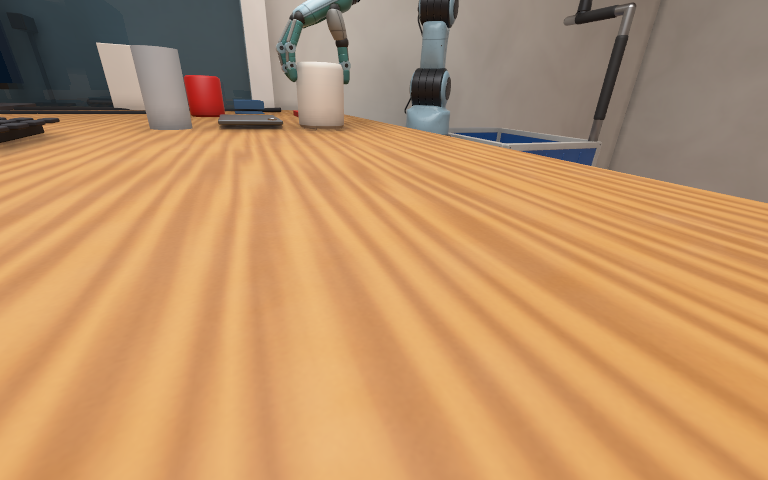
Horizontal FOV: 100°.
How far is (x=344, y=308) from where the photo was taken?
0.375 ft

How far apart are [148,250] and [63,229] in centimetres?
6.1

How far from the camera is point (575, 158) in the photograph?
47.21 inches

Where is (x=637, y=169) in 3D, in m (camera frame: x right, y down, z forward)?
(1.716, -0.477, 2.194)

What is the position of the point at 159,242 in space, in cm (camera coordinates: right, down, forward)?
(-10.9, 0.1, 15.8)

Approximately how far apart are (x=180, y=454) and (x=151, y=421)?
0.01 meters

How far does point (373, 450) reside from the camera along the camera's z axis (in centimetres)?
6.9

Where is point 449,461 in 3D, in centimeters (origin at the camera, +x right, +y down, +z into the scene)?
(1.4, 4.6, 6.7)

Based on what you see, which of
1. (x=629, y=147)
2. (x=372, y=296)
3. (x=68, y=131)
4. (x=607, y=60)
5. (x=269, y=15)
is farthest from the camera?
(x=629, y=147)

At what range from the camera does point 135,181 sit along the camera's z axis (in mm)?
257

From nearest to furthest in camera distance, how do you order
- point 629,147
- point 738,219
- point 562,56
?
point 738,219, point 562,56, point 629,147

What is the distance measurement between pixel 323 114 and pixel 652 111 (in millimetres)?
2391

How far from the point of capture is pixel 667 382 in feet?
0.29

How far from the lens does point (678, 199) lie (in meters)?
0.27

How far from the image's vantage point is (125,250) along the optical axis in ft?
0.49

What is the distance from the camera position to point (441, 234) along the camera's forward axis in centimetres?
17.9

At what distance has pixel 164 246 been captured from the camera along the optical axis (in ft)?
0.51

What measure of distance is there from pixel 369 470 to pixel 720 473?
0.07 metres

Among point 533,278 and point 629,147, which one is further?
point 629,147

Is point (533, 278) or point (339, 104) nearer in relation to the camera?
point (533, 278)

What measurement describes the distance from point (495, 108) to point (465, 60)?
32.1cm

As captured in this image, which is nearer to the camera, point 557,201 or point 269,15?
point 557,201

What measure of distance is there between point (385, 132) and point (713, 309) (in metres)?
0.62
